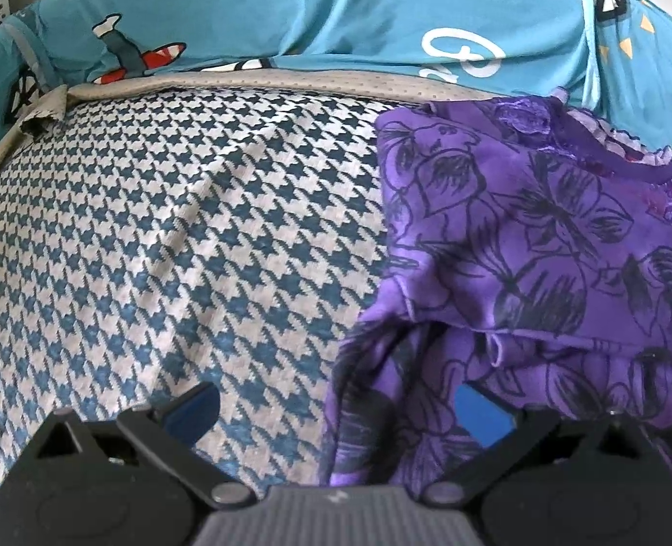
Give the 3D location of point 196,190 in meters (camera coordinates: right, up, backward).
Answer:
(-0.098, 0.060, -0.240)

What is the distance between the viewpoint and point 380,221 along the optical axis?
0.759 feet

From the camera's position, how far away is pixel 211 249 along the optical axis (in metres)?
0.222

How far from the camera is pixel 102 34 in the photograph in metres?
0.307

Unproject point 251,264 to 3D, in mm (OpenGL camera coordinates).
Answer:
(-51, 6, -217)

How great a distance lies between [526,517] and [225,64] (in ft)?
1.330

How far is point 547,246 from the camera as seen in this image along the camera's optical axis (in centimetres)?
19.2

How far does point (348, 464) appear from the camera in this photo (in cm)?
14.7

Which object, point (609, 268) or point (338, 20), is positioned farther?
point (338, 20)

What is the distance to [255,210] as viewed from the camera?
23.8 centimetres

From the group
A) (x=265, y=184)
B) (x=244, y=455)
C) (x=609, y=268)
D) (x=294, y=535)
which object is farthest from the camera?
(x=265, y=184)

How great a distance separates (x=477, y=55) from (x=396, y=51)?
7.8 cm

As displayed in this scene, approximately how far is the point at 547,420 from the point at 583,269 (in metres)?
0.144

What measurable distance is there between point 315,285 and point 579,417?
174mm

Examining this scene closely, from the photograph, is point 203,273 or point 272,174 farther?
point 272,174

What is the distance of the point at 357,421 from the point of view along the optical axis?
0.156m

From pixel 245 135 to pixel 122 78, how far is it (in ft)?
0.775

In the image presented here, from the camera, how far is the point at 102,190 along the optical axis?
9.97 inches

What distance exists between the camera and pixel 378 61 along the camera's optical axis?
29.9 cm

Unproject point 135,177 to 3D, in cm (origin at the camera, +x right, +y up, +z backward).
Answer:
(-16.3, 8.1, -25.9)

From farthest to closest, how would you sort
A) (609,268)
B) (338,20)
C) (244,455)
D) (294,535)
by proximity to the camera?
(338,20), (609,268), (244,455), (294,535)

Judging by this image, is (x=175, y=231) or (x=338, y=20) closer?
(x=175, y=231)

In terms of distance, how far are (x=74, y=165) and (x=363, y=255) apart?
287mm
